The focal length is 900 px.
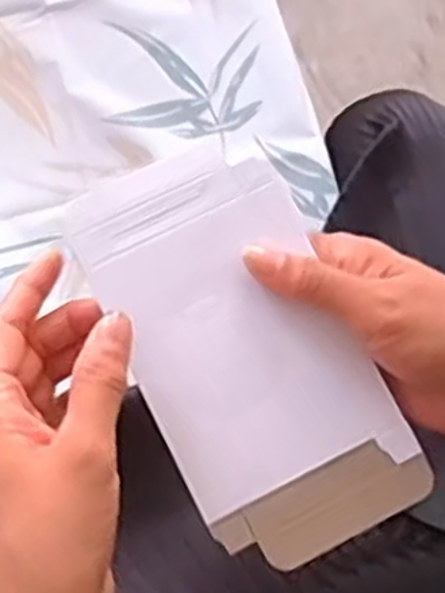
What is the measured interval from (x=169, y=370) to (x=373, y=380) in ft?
0.303

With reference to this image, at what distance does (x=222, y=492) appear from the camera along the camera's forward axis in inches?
16.45

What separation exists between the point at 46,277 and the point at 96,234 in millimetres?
31

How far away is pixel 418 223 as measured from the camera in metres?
0.660

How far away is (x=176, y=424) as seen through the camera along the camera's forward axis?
1.364 feet

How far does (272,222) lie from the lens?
1.405ft

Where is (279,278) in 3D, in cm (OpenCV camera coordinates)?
(2.5, -0.9, 41.2)

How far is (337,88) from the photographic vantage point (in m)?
1.246

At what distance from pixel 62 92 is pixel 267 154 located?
172mm

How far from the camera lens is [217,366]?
1.387ft

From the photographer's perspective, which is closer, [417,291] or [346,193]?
[417,291]

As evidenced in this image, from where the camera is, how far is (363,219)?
0.677 m

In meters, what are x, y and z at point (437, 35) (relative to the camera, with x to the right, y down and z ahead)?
(0.297, -0.363, 1.262)

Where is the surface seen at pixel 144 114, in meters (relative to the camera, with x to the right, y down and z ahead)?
(-0.062, -0.146, 0.707)

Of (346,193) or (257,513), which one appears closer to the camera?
(257,513)

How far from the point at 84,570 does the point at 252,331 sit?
13.2cm

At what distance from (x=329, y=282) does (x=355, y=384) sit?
2.06 inches

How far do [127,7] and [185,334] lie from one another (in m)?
0.402

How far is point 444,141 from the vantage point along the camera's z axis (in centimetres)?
70.0

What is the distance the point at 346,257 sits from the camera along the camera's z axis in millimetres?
426
